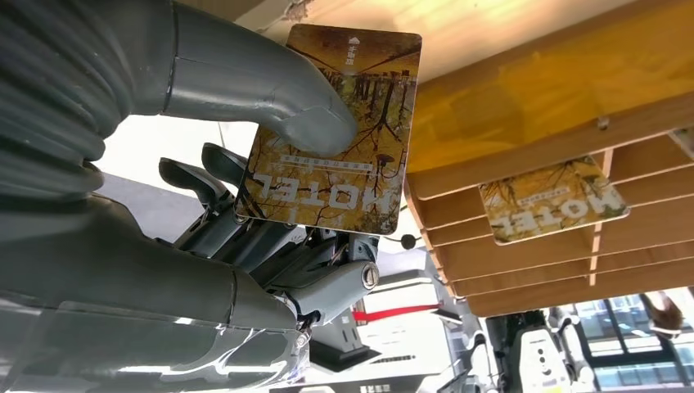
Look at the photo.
1. Of the spot at (549, 373) and the spot at (483, 300), which lies nearer to the camera?
spot at (483, 300)
2. Please tell me the depth of the spot at (691, 211) as seen from the camera. In inches, please. A rough figure will do. Leave out the unit.
9
3. Quick one: depth of the spot at (486, 285)? In inches, please. A rough figure will do. Leave out the unit.
11
